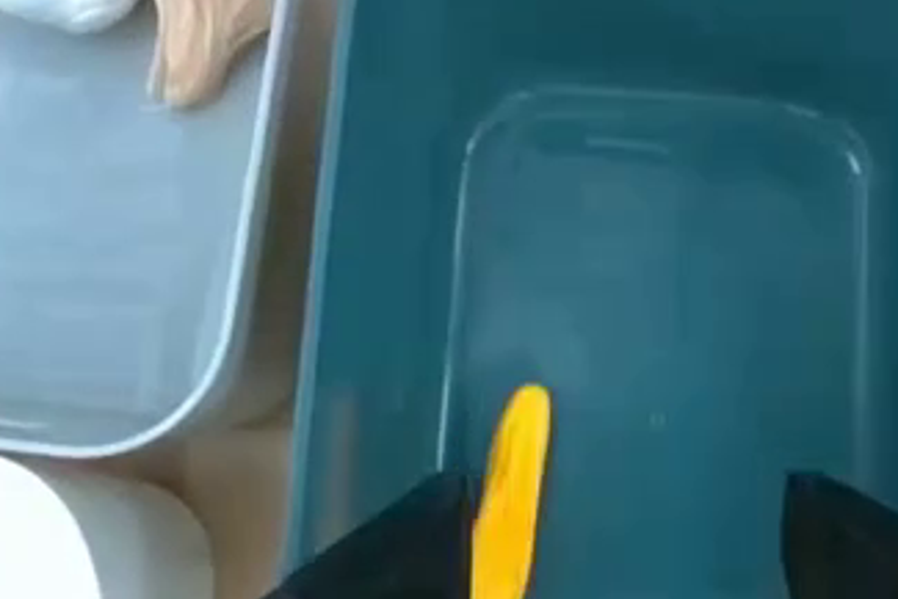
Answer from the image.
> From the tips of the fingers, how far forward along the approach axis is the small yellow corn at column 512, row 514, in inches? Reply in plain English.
The along-axis distance from the fingertips to the small yellow corn at column 512, row 514 works out to 3.6 in.
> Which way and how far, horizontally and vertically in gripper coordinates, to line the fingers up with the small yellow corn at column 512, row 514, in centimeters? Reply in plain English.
The alignment correction needed for the small yellow corn at column 512, row 514 in the gripper frame is 1.8 cm left and 5.2 cm down.
